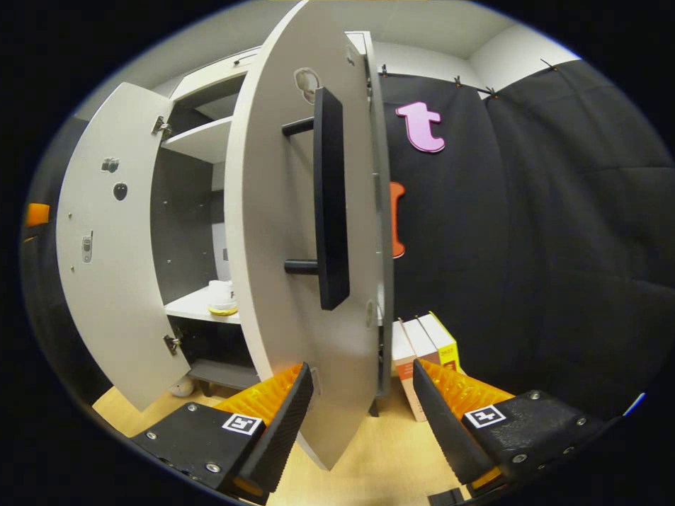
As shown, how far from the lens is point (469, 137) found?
669mm

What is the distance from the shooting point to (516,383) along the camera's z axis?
0.587 m

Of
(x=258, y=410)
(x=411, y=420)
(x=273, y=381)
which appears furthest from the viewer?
(x=411, y=420)

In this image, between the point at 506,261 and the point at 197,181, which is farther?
the point at 506,261

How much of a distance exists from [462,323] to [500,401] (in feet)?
2.694

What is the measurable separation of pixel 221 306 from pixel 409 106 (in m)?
0.932

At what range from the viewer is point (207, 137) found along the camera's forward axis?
40.3cm

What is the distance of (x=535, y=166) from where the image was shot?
0.555 metres

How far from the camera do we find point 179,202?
1.592 feet

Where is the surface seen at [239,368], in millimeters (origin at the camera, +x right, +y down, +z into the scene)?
(-253, 324, 458)

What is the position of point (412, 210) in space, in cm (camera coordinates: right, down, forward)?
(24.2, -15.9, 69.4)

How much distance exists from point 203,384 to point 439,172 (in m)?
1.089

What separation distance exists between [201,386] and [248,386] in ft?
0.822

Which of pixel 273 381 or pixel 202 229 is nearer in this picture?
pixel 273 381

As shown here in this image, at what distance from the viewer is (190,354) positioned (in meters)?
0.466

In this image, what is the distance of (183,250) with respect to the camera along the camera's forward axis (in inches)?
20.23

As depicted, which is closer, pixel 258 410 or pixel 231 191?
pixel 258 410

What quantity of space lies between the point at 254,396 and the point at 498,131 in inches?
46.33

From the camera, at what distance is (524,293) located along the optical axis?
648 millimetres

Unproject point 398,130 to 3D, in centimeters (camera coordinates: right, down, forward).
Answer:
(20.4, -49.4, 66.6)

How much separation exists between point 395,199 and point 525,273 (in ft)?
2.011

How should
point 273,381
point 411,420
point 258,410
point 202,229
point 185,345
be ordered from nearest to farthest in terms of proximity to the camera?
point 258,410 < point 273,381 < point 411,420 < point 185,345 < point 202,229

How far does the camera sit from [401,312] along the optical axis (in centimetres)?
73.2
